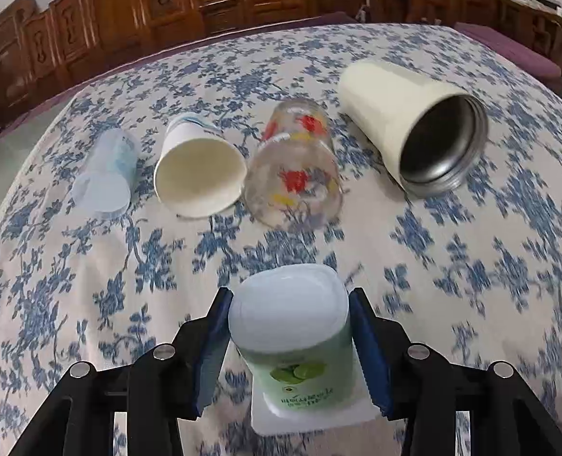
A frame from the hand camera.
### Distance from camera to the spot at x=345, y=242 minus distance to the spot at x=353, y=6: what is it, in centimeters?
-75.8 centimeters

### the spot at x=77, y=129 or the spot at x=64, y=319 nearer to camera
the spot at x=64, y=319

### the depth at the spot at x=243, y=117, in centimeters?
32.5 centimeters

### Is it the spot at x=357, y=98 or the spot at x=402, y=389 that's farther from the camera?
the spot at x=357, y=98

